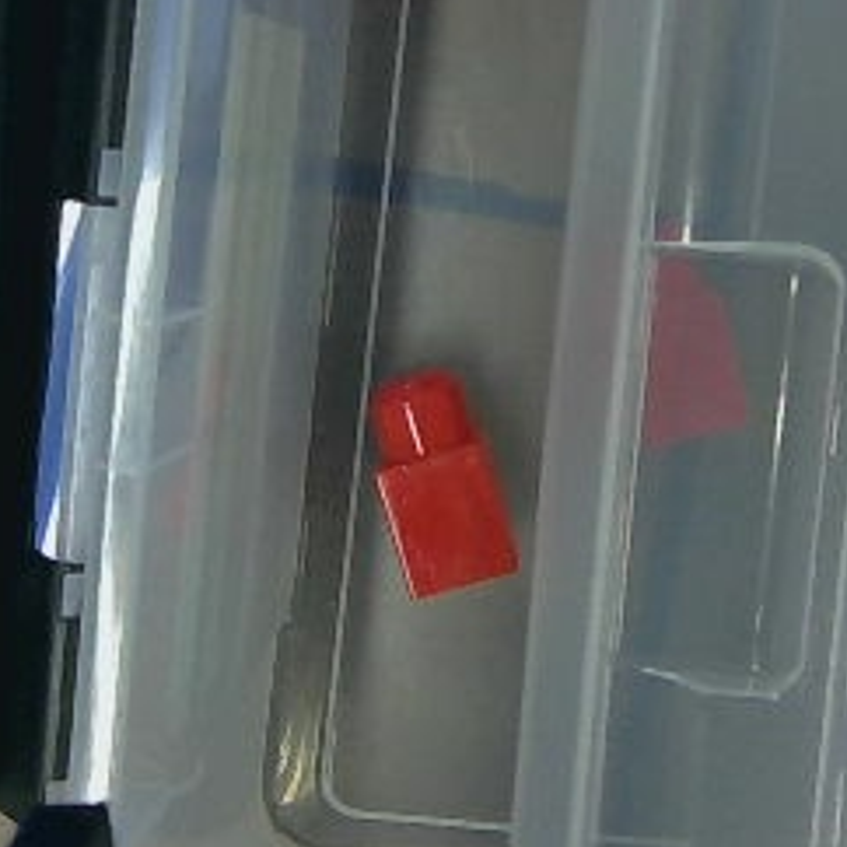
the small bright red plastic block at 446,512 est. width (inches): 1.2
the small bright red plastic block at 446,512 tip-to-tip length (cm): 5.8
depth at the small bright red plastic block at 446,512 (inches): 17.0
